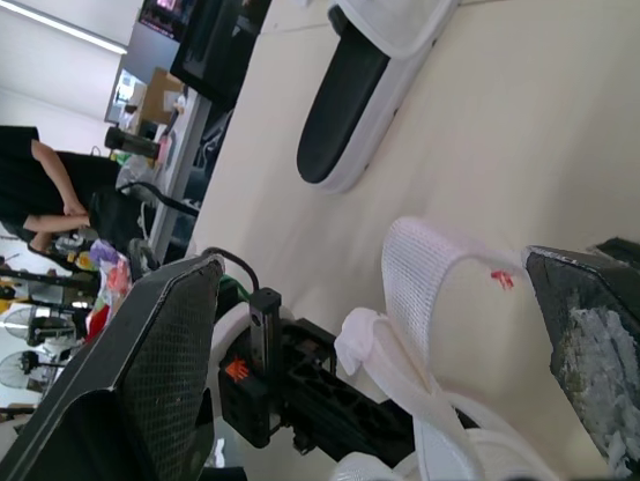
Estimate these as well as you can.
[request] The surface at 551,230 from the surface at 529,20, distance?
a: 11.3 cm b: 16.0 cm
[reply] a
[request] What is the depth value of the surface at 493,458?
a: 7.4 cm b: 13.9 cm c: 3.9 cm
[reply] b
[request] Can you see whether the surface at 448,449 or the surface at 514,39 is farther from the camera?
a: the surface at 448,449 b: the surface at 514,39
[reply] b
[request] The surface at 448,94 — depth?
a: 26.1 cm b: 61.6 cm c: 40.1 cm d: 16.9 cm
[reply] a
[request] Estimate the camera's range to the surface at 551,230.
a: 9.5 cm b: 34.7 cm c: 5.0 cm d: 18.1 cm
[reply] d
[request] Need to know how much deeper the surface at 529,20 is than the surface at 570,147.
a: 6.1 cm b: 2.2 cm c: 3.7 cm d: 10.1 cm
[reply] c
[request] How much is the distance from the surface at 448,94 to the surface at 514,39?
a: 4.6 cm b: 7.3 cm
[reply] a
